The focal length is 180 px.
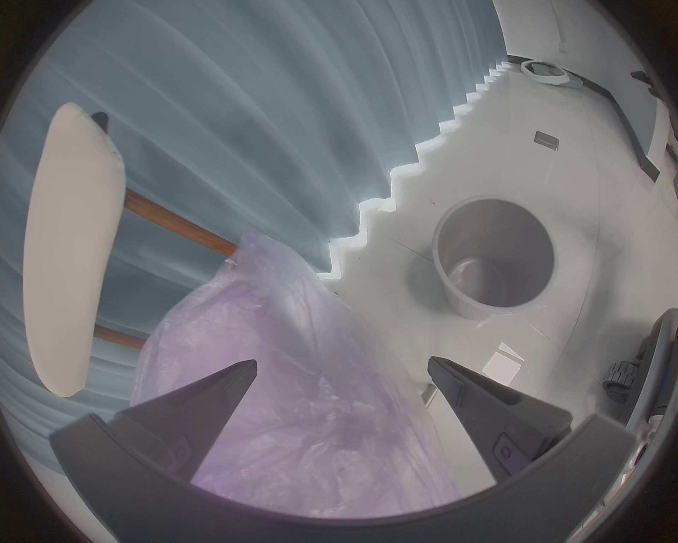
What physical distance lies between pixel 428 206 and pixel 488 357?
22.73 inches

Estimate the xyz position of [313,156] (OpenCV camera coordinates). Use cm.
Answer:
(-7.9, -35.7, 50.8)

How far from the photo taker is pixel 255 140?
39.5 cm

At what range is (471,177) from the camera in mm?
594

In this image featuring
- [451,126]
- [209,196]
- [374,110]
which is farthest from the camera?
[451,126]

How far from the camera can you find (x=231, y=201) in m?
0.44

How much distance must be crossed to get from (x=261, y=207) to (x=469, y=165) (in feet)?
2.77

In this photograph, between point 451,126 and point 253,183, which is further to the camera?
point 451,126

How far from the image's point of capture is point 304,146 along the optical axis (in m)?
0.47

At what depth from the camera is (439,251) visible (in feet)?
1.19

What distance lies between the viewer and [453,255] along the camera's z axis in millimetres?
477

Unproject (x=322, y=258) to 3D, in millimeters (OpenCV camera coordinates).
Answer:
(-73, -57, 791)

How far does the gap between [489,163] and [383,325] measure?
801 millimetres

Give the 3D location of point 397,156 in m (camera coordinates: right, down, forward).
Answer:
(0.274, -0.541, 0.745)

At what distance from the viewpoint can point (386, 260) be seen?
2.305 ft

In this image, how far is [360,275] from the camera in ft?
2.45

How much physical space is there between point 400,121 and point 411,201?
1.126 ft

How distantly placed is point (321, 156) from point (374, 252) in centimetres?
41.7

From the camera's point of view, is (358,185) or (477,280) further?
(358,185)

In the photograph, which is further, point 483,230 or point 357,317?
point 357,317

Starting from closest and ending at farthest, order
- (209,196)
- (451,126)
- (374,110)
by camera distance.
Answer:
(209,196) → (374,110) → (451,126)

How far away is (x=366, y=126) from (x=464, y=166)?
0.47 m

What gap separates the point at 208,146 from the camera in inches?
13.29
